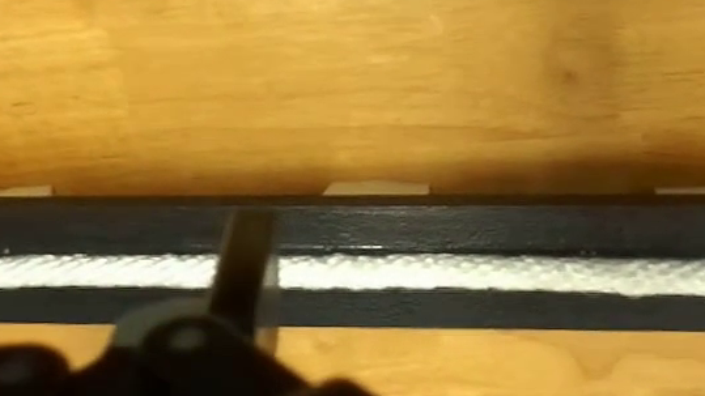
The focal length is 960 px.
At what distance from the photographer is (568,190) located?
0.497 meters

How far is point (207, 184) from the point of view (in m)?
0.522

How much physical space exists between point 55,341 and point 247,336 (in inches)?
19.25

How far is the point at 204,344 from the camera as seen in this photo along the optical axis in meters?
0.115

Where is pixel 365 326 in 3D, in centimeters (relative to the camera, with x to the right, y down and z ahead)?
(0.7, 6.3, 48.2)

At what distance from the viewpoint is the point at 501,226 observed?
44.7cm

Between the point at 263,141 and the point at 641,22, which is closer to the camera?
the point at 641,22

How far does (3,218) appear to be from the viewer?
1.578 ft

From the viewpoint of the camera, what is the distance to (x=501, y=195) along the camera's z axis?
0.454m

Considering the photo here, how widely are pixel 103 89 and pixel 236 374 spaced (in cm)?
42.1

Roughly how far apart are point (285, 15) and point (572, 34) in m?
0.141

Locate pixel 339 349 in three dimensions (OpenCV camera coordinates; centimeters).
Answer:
(-0.7, 8.7, 55.7)

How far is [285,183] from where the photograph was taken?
0.516 meters

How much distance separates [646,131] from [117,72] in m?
0.273

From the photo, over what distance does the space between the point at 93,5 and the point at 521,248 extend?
9.71 inches

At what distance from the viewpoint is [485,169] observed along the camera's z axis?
49.7 cm

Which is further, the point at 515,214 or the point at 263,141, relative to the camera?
the point at 263,141

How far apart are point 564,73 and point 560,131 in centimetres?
3.1

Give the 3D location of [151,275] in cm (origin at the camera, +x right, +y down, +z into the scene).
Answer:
(-9.9, 3.8, 47.8)

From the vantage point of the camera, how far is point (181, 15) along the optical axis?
483mm
